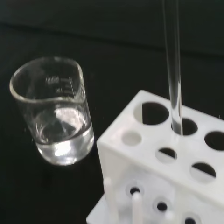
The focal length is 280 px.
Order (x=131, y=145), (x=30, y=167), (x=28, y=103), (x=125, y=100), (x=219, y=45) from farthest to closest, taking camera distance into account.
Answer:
(x=219, y=45), (x=125, y=100), (x=30, y=167), (x=28, y=103), (x=131, y=145)

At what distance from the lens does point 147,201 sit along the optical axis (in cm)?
27.7

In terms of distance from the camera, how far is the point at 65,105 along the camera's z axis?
0.263 m

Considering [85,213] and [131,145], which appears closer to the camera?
[131,145]

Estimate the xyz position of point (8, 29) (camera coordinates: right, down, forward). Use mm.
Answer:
(-190, -153, 540)

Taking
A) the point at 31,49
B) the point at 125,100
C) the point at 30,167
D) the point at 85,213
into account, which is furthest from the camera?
the point at 31,49

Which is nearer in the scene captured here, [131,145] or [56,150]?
[131,145]

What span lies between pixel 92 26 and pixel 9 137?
26.9cm

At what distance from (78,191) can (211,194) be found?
0.152 metres

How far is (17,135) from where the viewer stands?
358mm

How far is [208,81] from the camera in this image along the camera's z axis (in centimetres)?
39.6

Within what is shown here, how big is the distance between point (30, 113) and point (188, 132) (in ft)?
0.467

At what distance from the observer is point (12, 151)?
341mm

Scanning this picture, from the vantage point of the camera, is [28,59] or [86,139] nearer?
[86,139]

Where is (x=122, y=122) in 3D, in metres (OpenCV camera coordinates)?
(0.009, 0.009, 0.238)

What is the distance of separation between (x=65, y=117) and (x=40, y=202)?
0.301 ft

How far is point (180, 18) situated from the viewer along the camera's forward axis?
1.706ft

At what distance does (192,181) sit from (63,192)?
0.498 feet

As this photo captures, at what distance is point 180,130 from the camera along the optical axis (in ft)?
0.725

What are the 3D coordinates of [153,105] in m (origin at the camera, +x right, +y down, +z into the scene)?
(0.039, -0.006, 0.263)

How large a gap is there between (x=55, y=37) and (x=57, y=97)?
8.49 inches

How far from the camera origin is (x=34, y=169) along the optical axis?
1.053ft

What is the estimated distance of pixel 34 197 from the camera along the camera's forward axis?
0.297 meters
